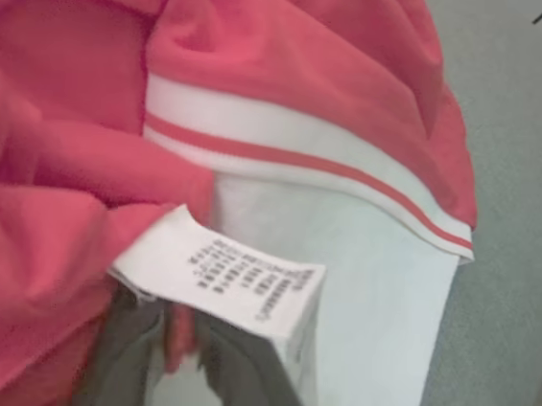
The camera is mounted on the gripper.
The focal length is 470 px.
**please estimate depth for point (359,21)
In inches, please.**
6

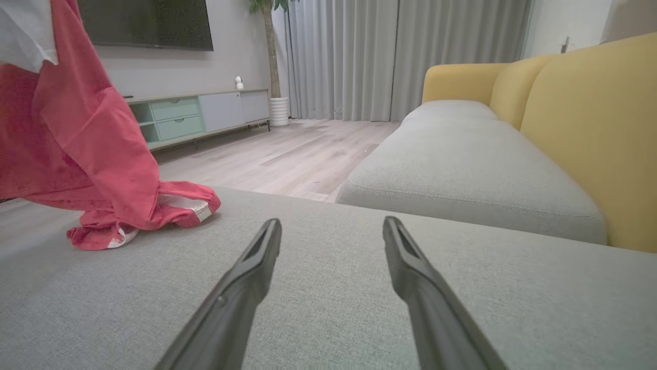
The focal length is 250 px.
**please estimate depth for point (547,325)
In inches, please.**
8

